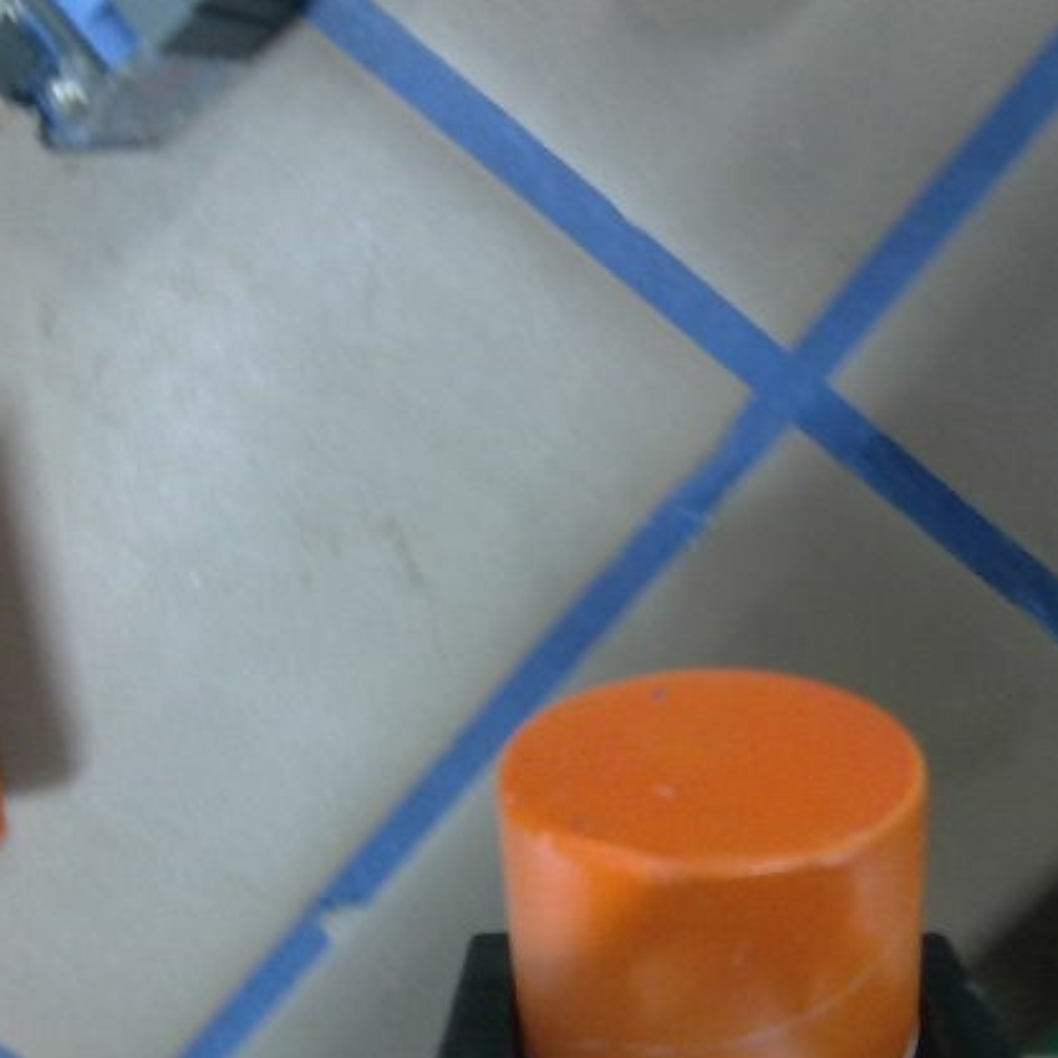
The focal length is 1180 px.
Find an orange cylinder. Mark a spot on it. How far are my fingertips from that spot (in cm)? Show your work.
Where the fingertips would meet: at (703, 1000), depth ≈ 16.0 cm
Orange cylinder: at (715, 840), depth ≈ 11.6 cm
Ahead = object depth - fingertip depth = 11.6 - 16.0 = -4.4 cm
Right of the fingertips ≈ -0.2 cm
Down from the fingertips ≈ -3.1 cm
Distance = sqrt(ahead^2 + right^2 + down^2) = sqrt((-4.4)^2 + (-0.2)^2 + (-3.1)^2) = 5.4 cm
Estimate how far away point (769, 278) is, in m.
0.227
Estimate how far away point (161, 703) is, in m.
0.254
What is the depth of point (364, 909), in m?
0.267
